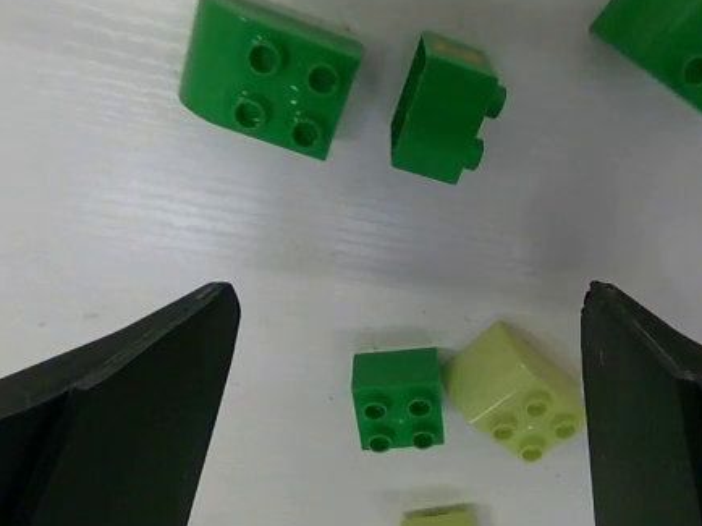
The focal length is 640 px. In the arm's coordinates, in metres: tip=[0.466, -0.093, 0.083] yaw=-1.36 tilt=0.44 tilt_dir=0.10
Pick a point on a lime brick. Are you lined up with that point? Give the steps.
Lime brick: at (507, 387)
Where the gripper would land: (385, 194)
Gap right in the picture ~ 0.043 m
Gap up in the picture ~ -0.068 m
Picture right, in the arm's axes = (cos(yaw), sin(yaw)) = (cos(-1.36), sin(-1.36)) = (0.209, -0.978)
Picture up, in the arm's axes = (-sin(yaw), cos(yaw)) = (0.978, 0.209)
Move = gap right * picture right + gap up * picture up = 0.043 * (0.209, -0.978) + (-0.068) * (0.978, 0.209) = (-0.058, -0.056) m
Goal = tip + move = (0.466, -0.093) + (-0.058, -0.056) = (0.408, -0.149) m
Distance to move = sqrt((-0.058)**2 + (-0.056)**2) = 0.081 m
Lined up (within 0.02 m)? 0.081 >= 0.02, so no
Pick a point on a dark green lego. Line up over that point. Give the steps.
Dark green lego: at (683, 18)
Where the gripper would land: (385, 194)
Gap right in the picture ~ 0.079 m
Gap up in the picture ~ 0.059 m
Picture right, in the arm's axes = (cos(yaw), sin(yaw)) = (cos(-1.36), sin(-1.36)) = (0.209, -0.978)
Picture up, in the arm's axes = (-sin(yaw), cos(yaw)) = (0.978, 0.209)
Move = gap right * picture right + gap up * picture up = 0.079 * (0.209, -0.978) + 0.059 * (0.978, 0.209) = (0.074, -0.065) m
Goal = tip + move = (0.466, -0.093) + (0.074, -0.065) = (0.540, -0.158) m
Distance to move = sqrt(0.074**2 + (-0.065)**2) = 0.098 m
Lined up before the move (within 0.02 m)? 0.098 >= 0.02, so no
